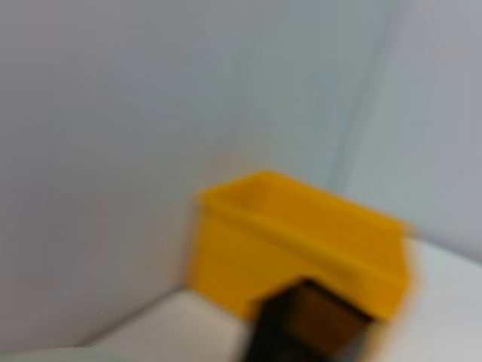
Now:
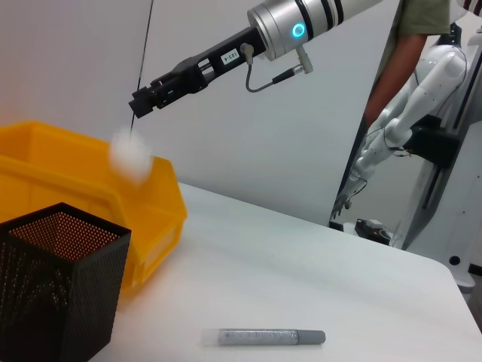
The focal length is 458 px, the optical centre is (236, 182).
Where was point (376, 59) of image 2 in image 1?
out of view
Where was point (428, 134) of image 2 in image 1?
out of view
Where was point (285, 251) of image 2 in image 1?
out of view
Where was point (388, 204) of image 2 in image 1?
out of view
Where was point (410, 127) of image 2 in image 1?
out of view
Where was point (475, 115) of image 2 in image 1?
out of view
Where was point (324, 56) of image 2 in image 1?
out of view
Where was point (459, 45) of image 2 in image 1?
out of view
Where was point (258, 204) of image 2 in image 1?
out of view
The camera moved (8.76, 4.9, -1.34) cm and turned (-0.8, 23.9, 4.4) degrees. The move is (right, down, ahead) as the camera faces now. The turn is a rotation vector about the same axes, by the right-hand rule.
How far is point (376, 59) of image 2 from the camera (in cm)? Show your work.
Same point in image 1: out of view, so can't triangulate
Estimated depth: about 76.9 cm
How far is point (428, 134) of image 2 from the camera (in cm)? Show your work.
Same point in image 1: out of view, so can't triangulate
Estimated depth: about 185.6 cm
